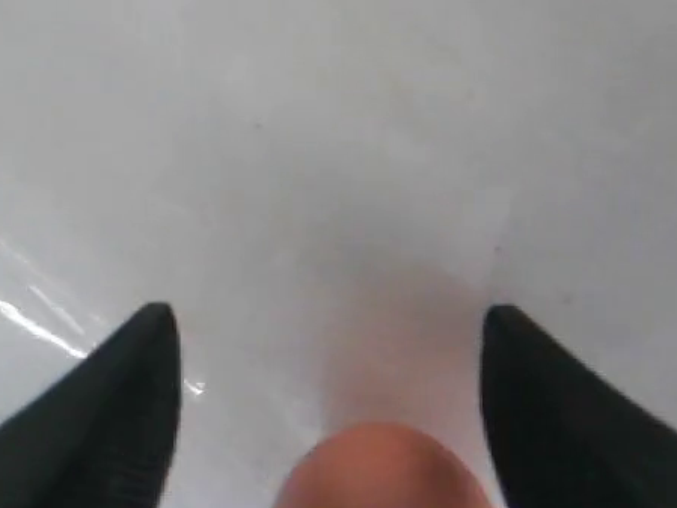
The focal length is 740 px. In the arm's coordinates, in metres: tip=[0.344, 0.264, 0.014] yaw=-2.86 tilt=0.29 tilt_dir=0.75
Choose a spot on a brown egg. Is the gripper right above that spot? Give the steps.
Brown egg: at (379, 487)
Going straight down, the gripper lands at: (356, 301)
Error right in the picture ≈ 0.012 m
Error up in the picture ≈ -0.006 m
Picture right, in the arm's axes = (cos(yaw), sin(yaw)) = (cos(-2.86), sin(-2.86)) = (-0.961, -0.278)
Picture up, in the arm's axes = (-sin(yaw), cos(yaw)) = (0.278, -0.961)
Move = error right × picture right + error up × picture up = 0.012 × (-0.961, -0.278) + (-0.006) × (0.278, -0.961) = (-0.013, 0.002) m
Goal = tip + move = (0.344, 0.264) + (-0.013, 0.002) = (0.331, 0.266) m
Distance to move = √((-0.013)² + 0.002²) = 0.013 m
Lined up (within 0.02 m)? 0.013 < 0.02, so yes
